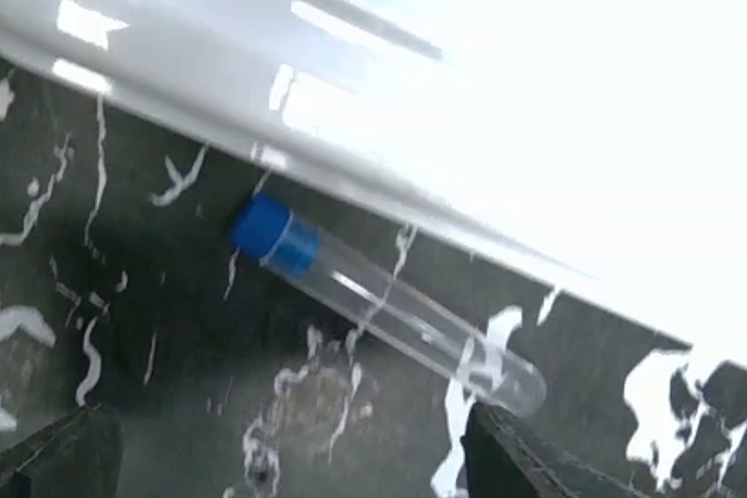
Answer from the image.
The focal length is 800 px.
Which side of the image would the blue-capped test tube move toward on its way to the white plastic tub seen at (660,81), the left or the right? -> right
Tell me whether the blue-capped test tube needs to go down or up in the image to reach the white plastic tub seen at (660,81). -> up
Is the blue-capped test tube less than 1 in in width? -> Yes.
